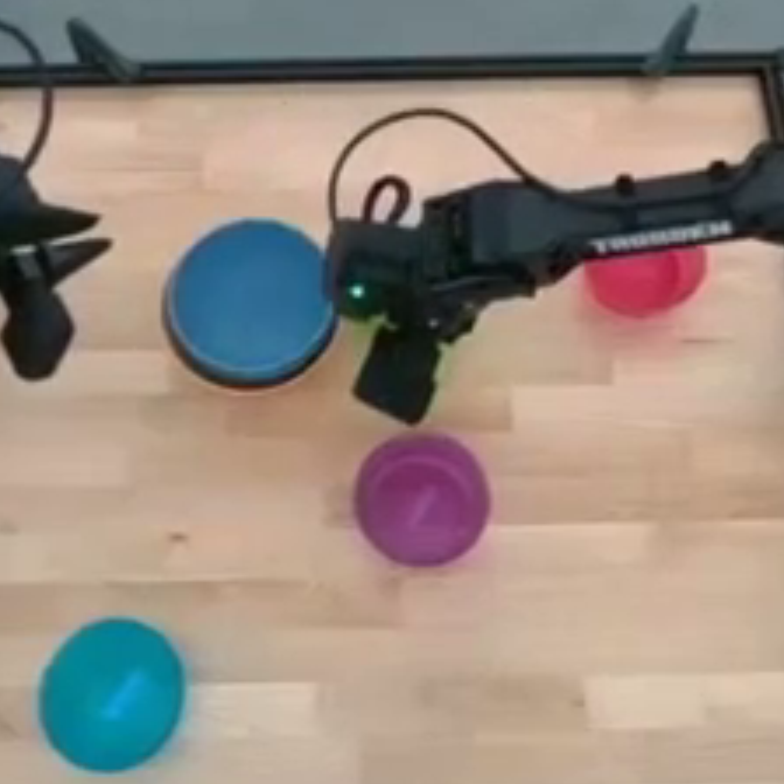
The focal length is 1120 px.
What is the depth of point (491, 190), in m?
0.773
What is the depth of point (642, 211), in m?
0.725
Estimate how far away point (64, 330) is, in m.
0.720
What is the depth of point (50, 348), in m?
0.723
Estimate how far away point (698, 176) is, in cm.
71.7
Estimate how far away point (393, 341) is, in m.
0.919
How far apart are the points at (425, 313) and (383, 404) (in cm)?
8.3
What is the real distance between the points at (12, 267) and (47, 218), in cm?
6.1
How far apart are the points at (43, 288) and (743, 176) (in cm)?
45.5
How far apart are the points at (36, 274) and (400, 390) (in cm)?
30.4
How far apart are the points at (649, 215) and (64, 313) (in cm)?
38.4
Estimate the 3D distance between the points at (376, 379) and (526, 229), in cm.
20.7
